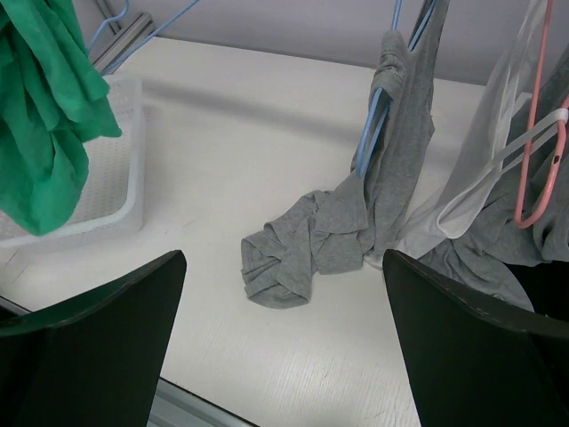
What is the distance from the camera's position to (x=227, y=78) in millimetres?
797

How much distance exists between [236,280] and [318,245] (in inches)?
5.59

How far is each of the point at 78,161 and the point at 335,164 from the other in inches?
16.25

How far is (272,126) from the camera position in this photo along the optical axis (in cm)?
70.3

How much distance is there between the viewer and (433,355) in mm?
102

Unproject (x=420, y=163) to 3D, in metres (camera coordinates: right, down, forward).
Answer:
(0.197, -0.080, 0.507)

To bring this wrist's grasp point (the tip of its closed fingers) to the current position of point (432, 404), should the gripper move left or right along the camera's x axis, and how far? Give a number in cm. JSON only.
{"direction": "right", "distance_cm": 4.5}

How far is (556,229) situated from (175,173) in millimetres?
598

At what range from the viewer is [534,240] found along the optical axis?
1.395 ft

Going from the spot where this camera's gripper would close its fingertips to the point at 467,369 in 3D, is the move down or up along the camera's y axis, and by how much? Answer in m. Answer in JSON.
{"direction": "down", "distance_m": 0.019}

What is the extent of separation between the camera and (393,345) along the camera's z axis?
1.548 feet

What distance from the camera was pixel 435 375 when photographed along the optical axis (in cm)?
10.1

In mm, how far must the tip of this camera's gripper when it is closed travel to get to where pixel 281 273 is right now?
381

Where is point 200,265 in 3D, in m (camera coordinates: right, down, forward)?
(-0.139, 0.078, 0.568)

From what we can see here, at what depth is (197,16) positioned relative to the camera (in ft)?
2.81

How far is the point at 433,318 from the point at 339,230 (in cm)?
39.2

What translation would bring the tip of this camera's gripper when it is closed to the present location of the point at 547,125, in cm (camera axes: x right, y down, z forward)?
(17.4, -7.8, 7.7)

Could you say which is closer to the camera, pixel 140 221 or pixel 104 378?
pixel 104 378

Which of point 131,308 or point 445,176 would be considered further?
point 445,176

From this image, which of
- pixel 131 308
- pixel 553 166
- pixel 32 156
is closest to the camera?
pixel 131 308

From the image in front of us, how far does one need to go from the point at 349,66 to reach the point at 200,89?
0.34 metres

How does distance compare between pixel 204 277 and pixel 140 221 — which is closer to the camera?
pixel 204 277

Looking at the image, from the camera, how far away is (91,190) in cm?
67.1

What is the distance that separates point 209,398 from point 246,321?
0.369 ft

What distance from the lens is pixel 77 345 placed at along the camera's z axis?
0.08 meters

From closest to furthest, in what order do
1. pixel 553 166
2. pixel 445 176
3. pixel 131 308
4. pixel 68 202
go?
pixel 131 308 < pixel 553 166 < pixel 68 202 < pixel 445 176

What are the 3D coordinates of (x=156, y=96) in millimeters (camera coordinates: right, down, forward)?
(-300, -281, 799)
